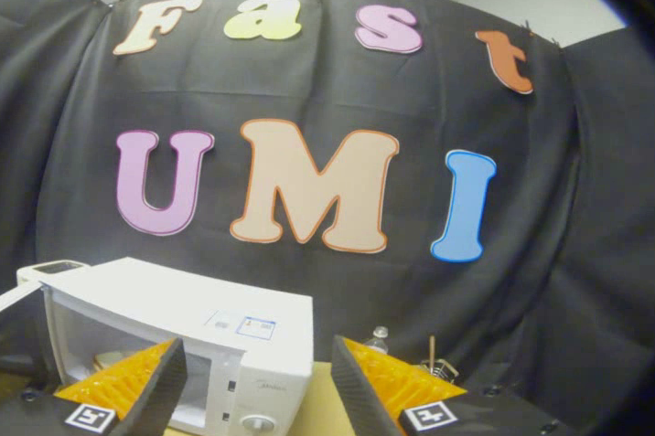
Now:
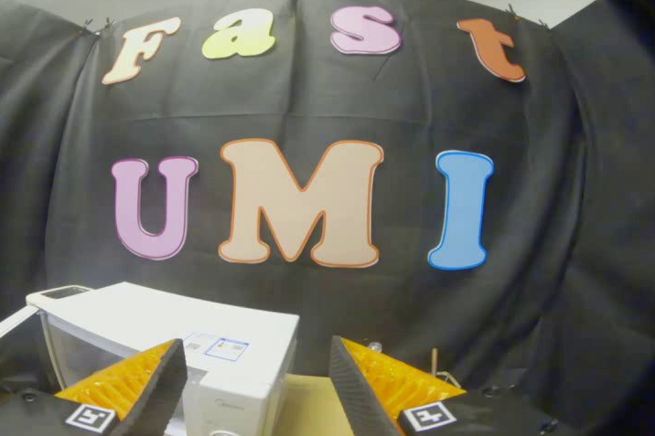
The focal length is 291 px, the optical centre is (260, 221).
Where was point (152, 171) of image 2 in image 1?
[162, 144]
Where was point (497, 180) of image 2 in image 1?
[498, 182]
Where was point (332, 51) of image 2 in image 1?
[356, 45]
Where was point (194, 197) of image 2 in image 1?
[206, 174]
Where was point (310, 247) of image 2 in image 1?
[322, 230]
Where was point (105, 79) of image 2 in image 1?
[116, 49]
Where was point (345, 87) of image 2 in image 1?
[366, 79]
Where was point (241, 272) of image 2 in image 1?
[251, 252]
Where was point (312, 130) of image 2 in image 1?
[332, 117]
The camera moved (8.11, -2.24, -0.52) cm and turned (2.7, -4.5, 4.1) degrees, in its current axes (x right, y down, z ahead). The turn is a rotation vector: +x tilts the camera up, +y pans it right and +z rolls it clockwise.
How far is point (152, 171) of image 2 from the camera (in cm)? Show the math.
Same point in image 1: (162, 144)
Lens distortion: too large to triangulate
Estimated depth: about 74.1 cm
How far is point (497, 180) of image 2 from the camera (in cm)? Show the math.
Same point in image 1: (498, 182)
Lens distortion: too large to triangulate
Estimated depth: about 51.8 cm
